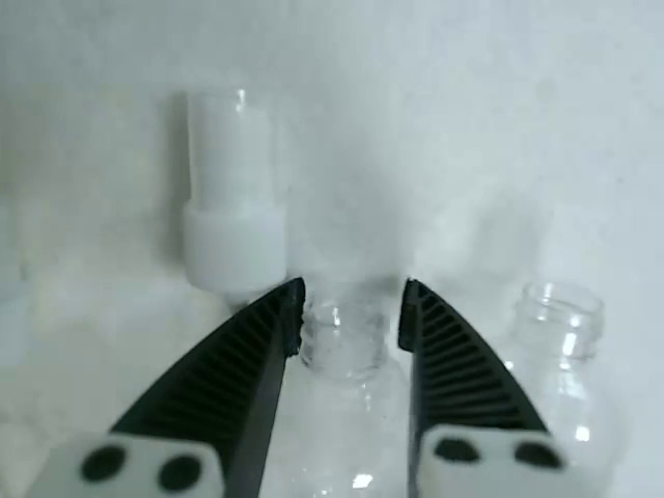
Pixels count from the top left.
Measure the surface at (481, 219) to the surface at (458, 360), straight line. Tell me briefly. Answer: The vector from the surface at (481, 219) to the surface at (458, 360) has a length of 4.7cm.
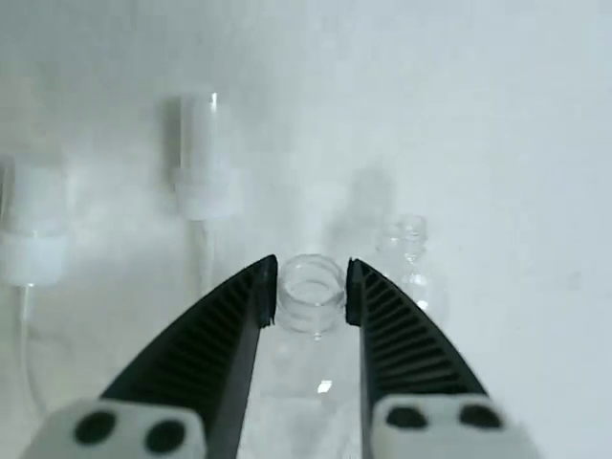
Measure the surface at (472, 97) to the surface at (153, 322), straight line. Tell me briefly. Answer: The vector from the surface at (472, 97) to the surface at (153, 322) has a length of 15.6cm.
